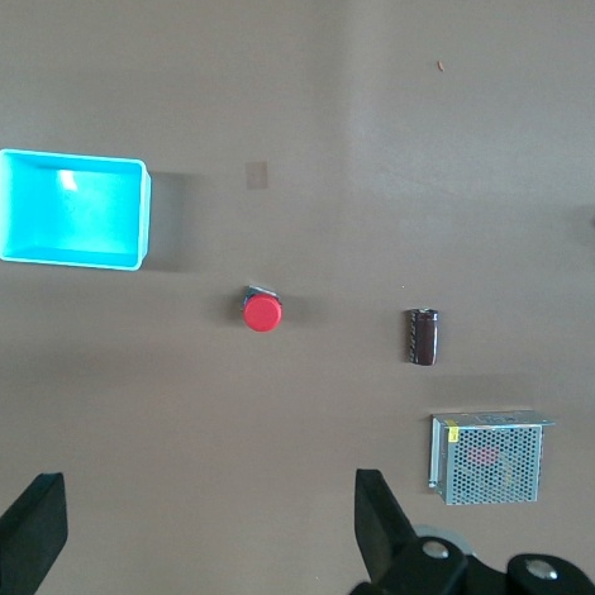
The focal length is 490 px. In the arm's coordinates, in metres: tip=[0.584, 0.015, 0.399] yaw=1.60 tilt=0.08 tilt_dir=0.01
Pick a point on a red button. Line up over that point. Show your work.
Red button: at (263, 313)
Spot straight below the gripper: (236, 291)
Gap right in the picture ≈ 0.029 m
Gap up in the picture ≈ -0.011 m
Picture right, in the arm's axes = (cos(yaw), sin(yaw)) = (cos(1.60), sin(1.60)) = (-0.029, 1.000)
Picture up, in the arm's axes = (-sin(yaw), cos(yaw)) = (-1.000, -0.029)
Move = gap right × picture right + gap up × picture up = 0.029 × (-0.029, 1.000) + (-0.011) × (-1.000, -0.029) = (0.010, 0.029) m
New position = tip + move = (0.584, 0.015) + (0.010, 0.029) = (0.594, 0.044) m
Distance to move = √(0.010² + 0.029²) = 0.031 m
Lined up before the move (within 0.02 m)? 0.031 ≥ 0.02, so no
